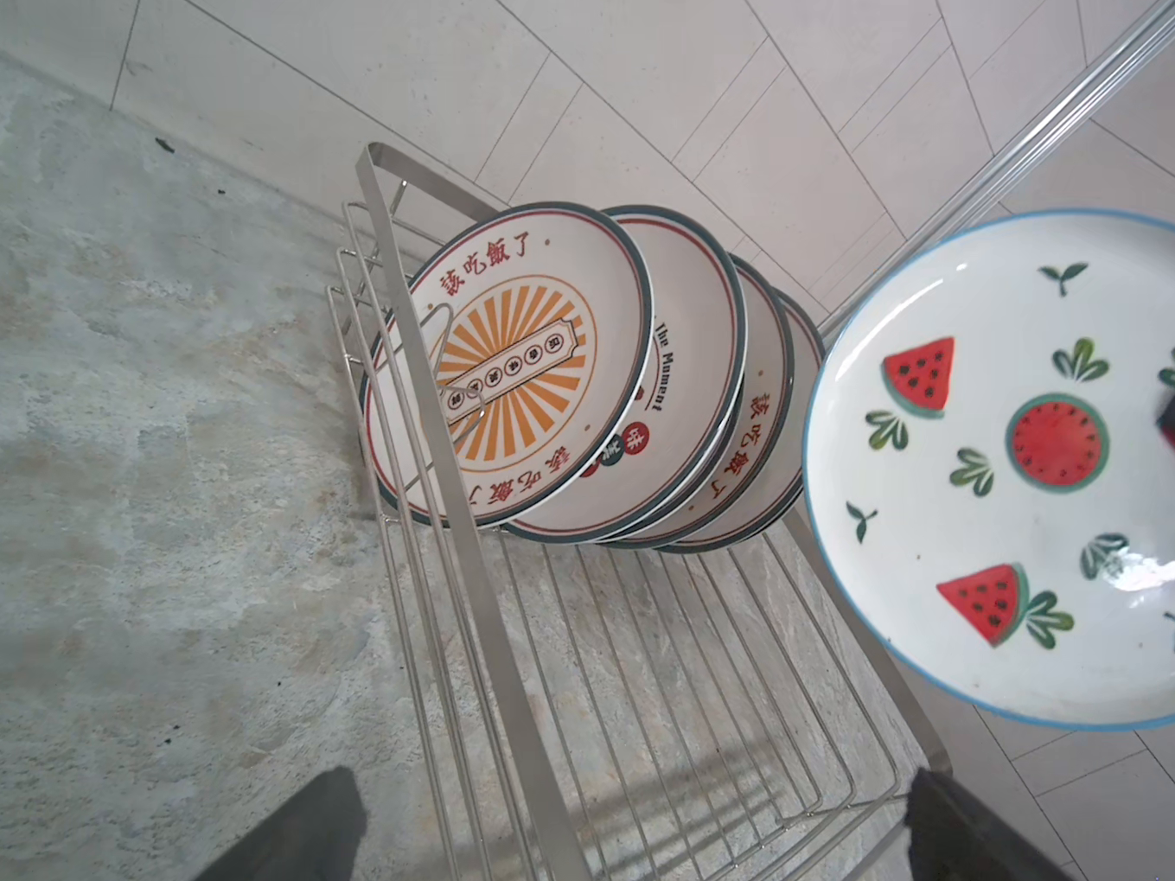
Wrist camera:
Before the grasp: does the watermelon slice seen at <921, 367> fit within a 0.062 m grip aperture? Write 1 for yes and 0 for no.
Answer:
1
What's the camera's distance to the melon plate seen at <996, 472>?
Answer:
Looks like 26.6 cm.
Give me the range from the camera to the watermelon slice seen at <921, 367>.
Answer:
Somewhere near 27.5 cm.
